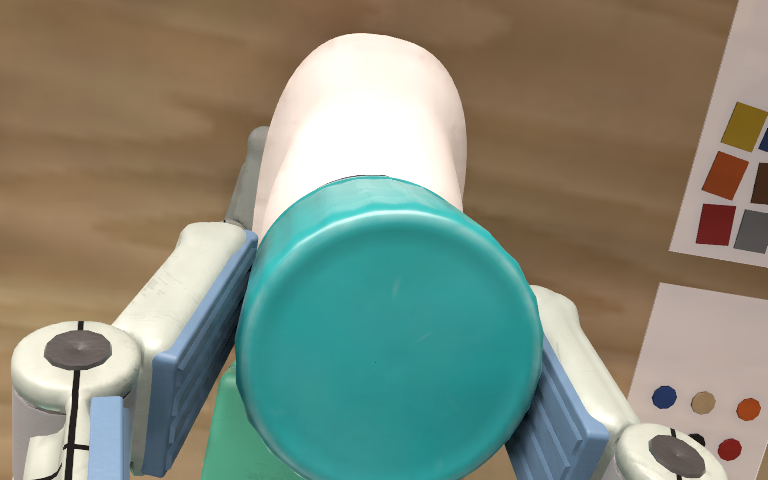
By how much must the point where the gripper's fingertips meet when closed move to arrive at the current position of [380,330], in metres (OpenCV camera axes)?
(0.001, -0.004, -0.022)

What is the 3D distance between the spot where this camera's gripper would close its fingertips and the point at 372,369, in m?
0.02

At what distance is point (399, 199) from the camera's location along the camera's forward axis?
0.350 ft

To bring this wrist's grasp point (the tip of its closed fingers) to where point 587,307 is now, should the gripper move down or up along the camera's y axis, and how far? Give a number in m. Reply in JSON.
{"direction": "down", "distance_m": 0.023}

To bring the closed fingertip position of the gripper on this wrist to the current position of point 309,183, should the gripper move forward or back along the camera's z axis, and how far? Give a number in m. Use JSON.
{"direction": "forward", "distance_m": 0.034}

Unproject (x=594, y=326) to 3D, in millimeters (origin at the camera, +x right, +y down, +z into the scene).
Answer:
(128, 53, 415)

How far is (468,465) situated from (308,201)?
0.05 metres

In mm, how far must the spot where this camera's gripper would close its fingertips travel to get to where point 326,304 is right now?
26

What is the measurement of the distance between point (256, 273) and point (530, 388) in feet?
0.16

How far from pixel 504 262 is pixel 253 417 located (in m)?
0.04

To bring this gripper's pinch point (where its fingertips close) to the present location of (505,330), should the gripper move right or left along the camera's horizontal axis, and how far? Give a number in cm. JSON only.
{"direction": "right", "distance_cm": 2.1}

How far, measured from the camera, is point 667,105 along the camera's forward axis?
15.27 inches

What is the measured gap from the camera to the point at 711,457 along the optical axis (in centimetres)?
9.6

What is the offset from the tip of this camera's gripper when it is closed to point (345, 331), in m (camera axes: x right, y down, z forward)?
(-0.004, -0.004, -0.023)

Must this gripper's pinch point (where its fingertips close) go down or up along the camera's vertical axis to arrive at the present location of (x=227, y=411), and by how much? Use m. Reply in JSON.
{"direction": "down", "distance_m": 0.044}

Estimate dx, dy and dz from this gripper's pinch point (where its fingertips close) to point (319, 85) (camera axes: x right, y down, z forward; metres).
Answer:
(-0.016, -0.060, 0.064)

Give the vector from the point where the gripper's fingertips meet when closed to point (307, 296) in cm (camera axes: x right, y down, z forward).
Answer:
(-0.9, -0.9, -2.4)

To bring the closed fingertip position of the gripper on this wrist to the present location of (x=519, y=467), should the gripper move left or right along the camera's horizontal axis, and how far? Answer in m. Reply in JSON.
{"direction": "right", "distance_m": 0.025}

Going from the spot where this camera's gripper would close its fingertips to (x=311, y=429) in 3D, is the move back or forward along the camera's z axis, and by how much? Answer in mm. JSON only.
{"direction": "back", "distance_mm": 20}

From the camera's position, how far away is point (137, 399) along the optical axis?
92mm
